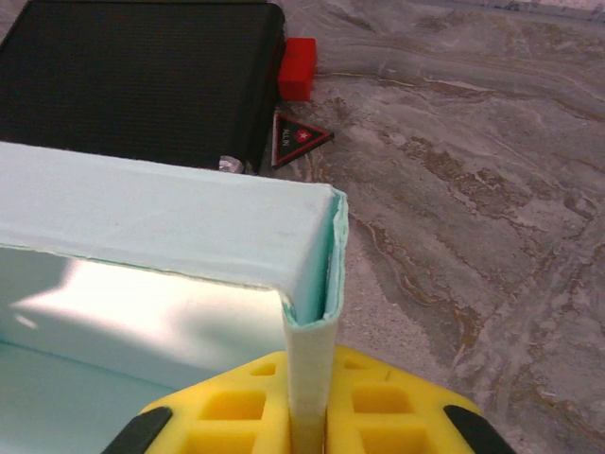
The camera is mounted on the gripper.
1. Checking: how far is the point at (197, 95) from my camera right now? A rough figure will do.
Close to 33 centimeters.
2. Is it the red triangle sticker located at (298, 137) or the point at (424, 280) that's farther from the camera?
the red triangle sticker located at (298, 137)
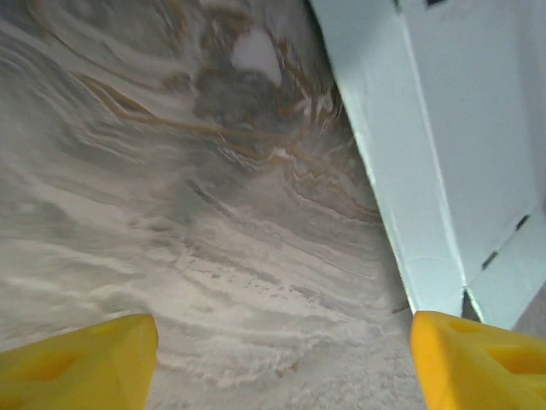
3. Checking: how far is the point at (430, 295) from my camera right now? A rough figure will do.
Close to 18 centimeters.
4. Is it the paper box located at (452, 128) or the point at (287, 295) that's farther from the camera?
the paper box located at (452, 128)
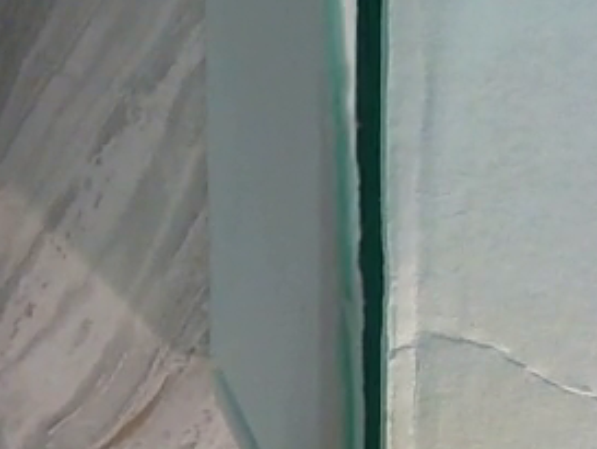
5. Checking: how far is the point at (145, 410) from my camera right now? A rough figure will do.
Close to 19 centimeters.
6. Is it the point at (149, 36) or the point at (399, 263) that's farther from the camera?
the point at (149, 36)
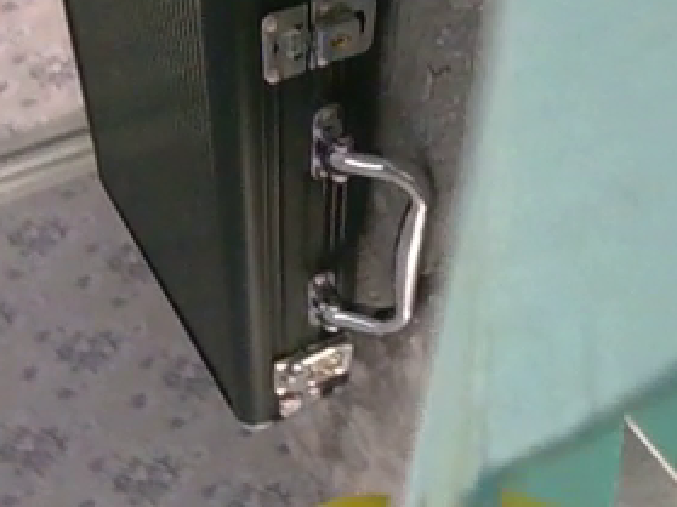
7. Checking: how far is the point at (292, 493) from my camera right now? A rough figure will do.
Close to 74 centimeters.
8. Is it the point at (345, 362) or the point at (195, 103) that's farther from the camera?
the point at (345, 362)
